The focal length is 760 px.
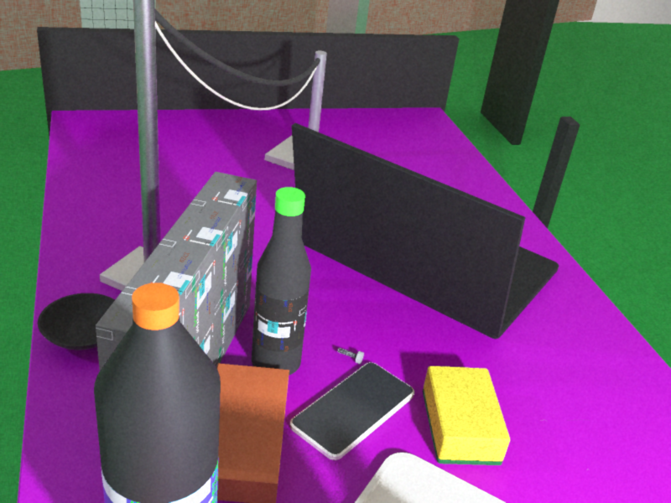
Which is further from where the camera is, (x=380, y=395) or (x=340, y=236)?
(x=340, y=236)

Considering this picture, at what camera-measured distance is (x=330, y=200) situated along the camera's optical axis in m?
1.025

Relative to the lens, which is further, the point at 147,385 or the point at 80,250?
the point at 80,250

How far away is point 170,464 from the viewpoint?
1.730 ft

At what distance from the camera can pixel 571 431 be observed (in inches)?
34.17

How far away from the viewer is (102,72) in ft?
4.565

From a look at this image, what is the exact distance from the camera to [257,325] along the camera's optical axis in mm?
862

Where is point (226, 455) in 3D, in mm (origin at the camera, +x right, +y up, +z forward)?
(-108, -201, 743)

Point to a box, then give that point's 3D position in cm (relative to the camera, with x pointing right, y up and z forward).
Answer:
(250, 432), at (-8.7, -18.4, 77.1)

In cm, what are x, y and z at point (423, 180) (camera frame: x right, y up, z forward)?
(10.5, 8.4, 89.8)

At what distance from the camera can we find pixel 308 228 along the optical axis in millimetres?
1093

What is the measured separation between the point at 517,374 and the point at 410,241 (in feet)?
0.699

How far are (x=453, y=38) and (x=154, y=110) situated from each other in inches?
33.32

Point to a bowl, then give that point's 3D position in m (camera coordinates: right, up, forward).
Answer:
(74, 320), at (-0.320, -0.085, 0.927)

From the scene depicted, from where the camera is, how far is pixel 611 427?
0.881m

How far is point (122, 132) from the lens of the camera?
136.3cm

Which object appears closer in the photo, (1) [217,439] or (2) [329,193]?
(1) [217,439]

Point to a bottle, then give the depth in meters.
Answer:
(158,409), 0.503 meters

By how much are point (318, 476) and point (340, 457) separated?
3.4 centimetres

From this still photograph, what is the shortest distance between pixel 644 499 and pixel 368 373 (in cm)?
32.6
